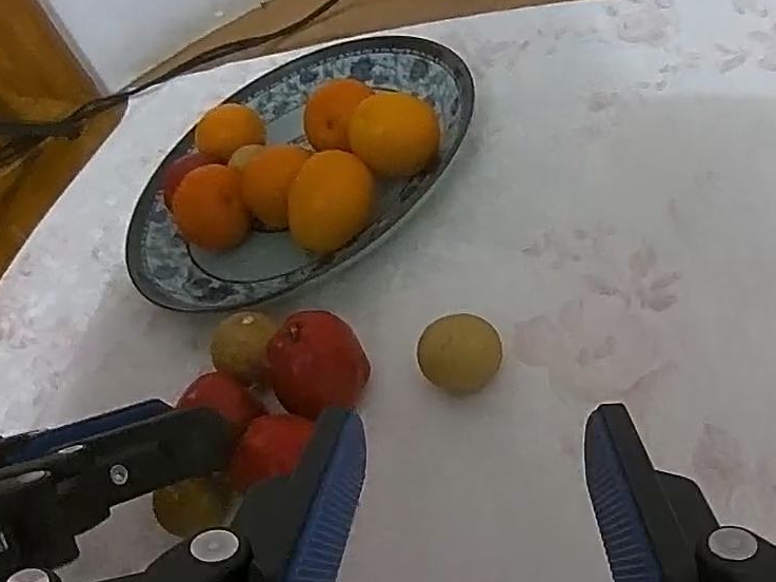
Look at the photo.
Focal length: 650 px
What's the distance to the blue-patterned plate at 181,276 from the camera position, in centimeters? ~26.0 cm
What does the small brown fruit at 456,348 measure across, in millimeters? ~25 mm
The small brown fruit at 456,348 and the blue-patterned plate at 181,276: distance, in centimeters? ~14.6 cm
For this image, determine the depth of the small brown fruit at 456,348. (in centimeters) ~18.3 cm
